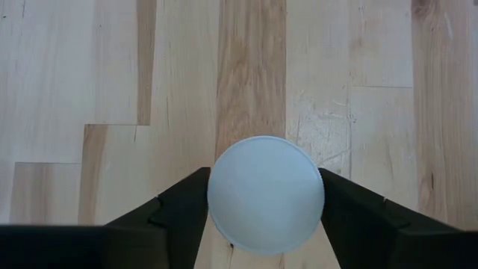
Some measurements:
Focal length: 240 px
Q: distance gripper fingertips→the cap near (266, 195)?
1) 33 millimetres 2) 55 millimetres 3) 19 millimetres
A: 3) 19 millimetres
